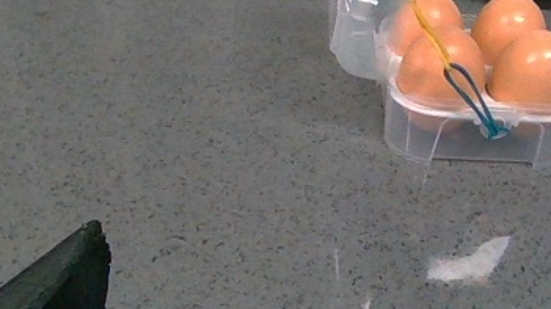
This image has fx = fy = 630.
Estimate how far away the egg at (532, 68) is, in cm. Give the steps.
Physical size ≈ 3.9 cm
Edge pixels: (532, 30), (532, 109)
Size in pixels = 109 - 30 = 79 px
Depth = focal length × physical size / size in pixels = 630 × 3.9 / 79 = 31.1 cm
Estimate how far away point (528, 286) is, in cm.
25.2
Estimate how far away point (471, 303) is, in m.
0.244
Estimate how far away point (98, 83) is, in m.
0.370
